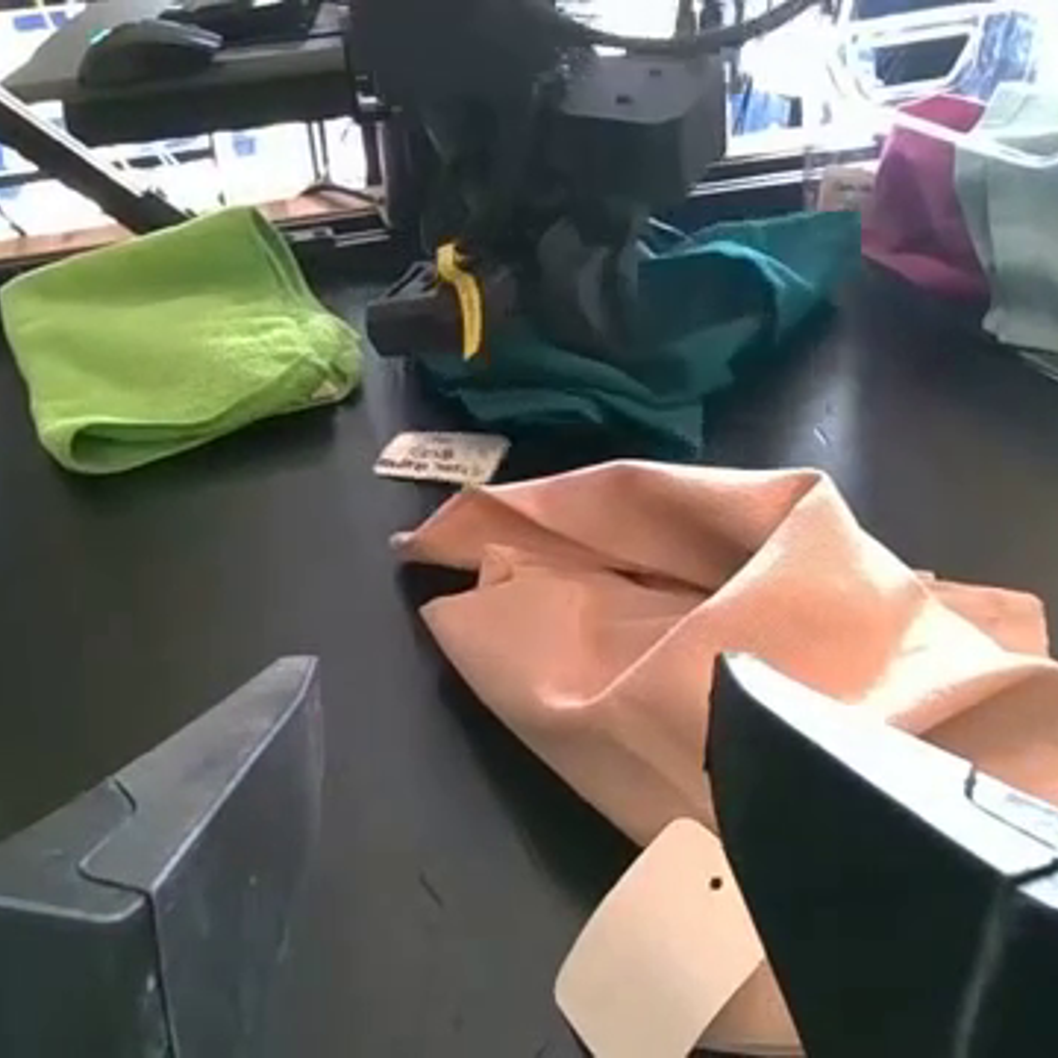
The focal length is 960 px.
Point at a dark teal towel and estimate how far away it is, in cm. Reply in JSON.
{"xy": [739, 280], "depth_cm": 43.6}
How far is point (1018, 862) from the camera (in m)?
0.061
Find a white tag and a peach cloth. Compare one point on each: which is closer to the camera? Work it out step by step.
White tag: pixel (424, 456), depth ≈ 38.9 cm
Peach cloth: pixel (653, 562), depth ≈ 27.1 cm
Compare the depths: 27.1 < 38.9
Closer: peach cloth
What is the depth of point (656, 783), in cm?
20.2
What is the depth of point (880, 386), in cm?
40.9
